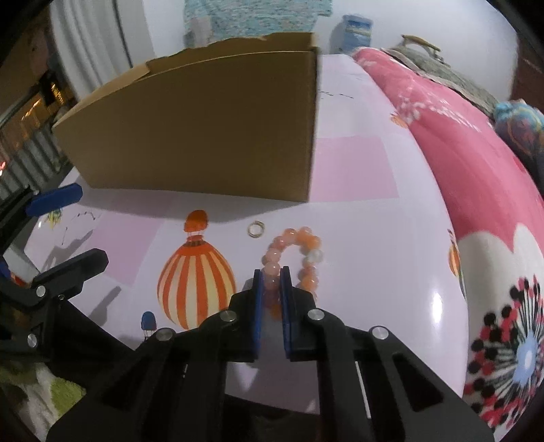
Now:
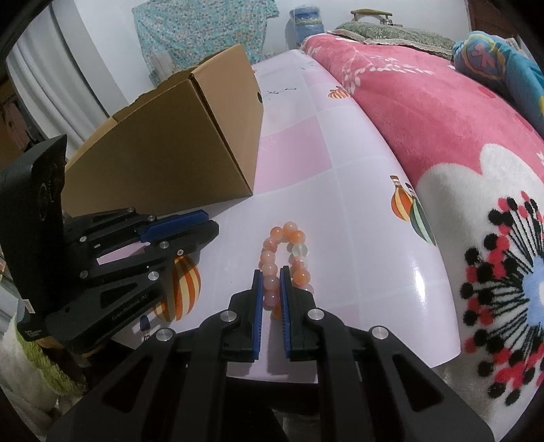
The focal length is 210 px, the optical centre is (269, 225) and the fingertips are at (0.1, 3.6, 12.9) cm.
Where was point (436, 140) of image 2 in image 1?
[485, 208]
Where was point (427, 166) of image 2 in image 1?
[474, 229]
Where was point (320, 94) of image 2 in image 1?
[382, 115]
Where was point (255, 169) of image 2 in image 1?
[310, 172]
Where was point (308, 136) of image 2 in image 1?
[370, 155]
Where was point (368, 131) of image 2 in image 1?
[426, 173]
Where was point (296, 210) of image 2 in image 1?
[347, 228]
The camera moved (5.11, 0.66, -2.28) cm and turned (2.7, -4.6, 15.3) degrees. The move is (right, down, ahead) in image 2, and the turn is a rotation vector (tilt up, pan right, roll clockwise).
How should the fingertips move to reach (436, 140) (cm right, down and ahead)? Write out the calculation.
Same point in image 1: (485, 208)
Lens distortion: too large to triangulate
Depth by eye ≈ 11.3 cm
Right of the camera ≈ 12.9 cm
Down from the camera ≈ -6.5 cm
Offset = (right, down, depth) - fingertips = (12.9, -6.5, 11.3) - (0.1, 3.6, 12.9) = (12.8, -10.1, -1.6) cm
Would closing now pinch that exact spot? no
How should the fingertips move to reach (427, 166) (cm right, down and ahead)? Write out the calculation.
Same point in image 1: (474, 229)
Lens distortion: too large to triangulate
Depth by eye ≈ 11.6 cm
Right of the camera ≈ 11.5 cm
Down from the camera ≈ -4.3 cm
Offset = (right, down, depth) - fingertips = (11.5, -4.3, 11.6) - (0.1, 3.6, 12.9) = (11.4, -7.9, -1.3) cm
Would closing now pinch that exact spot? no
